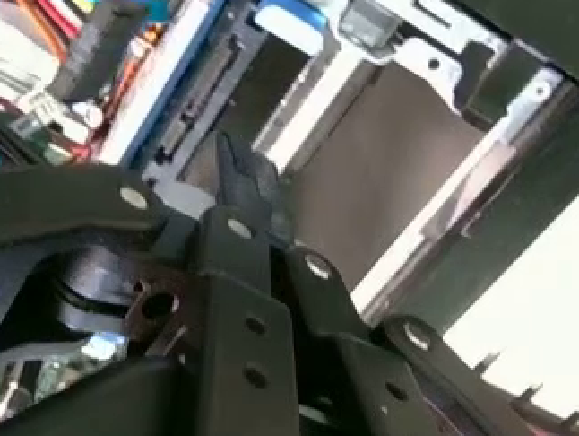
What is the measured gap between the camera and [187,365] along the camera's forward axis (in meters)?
0.086

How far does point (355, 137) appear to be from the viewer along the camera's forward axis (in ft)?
1.060

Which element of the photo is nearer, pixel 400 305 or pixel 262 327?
pixel 262 327

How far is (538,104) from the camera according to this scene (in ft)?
0.599

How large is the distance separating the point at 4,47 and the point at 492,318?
307 mm

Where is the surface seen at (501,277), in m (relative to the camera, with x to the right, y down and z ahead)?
(0.055, 0.016, 0.199)

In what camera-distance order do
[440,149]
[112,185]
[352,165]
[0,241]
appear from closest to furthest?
[0,241] < [112,185] < [440,149] < [352,165]

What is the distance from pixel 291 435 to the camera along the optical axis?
0.078m

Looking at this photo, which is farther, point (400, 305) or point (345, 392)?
point (400, 305)

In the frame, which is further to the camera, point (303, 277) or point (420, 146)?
point (420, 146)

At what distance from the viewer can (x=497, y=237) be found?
0.192 meters

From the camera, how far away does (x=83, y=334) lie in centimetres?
10.7

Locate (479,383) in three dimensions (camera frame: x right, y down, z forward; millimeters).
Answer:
(30, 27, 120)

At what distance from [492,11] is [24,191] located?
114 millimetres

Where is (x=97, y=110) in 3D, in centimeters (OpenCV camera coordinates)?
(-7.3, -4.1, 26.5)

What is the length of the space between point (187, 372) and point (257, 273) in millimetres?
30

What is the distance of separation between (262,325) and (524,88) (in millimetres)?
112

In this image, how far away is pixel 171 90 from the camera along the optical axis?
19.3 centimetres

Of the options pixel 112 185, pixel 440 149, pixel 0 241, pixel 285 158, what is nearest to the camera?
pixel 0 241

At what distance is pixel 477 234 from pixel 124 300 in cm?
11.0

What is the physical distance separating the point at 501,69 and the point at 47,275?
12.1 centimetres

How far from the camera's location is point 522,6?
16.5 centimetres

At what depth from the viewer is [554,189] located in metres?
0.187
